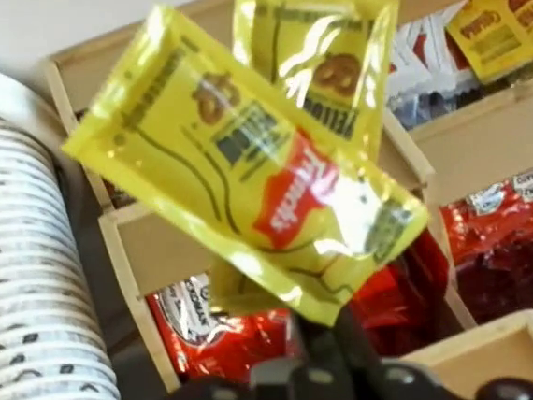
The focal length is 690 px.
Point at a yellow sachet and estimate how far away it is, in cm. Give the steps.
Position in the image: (191, 134)
Opposite edges: (202, 243), (295, 107)
Size in the image = √((295 − 202)² + (243 − 107)²) = 165 px
Real size ≈ 3.0 cm
Distance = focal length × real size / size in the image = 690 × 3.0 / 165 = 12.5 cm
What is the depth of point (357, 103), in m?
0.140
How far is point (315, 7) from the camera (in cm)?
13.9
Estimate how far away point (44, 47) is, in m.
0.420
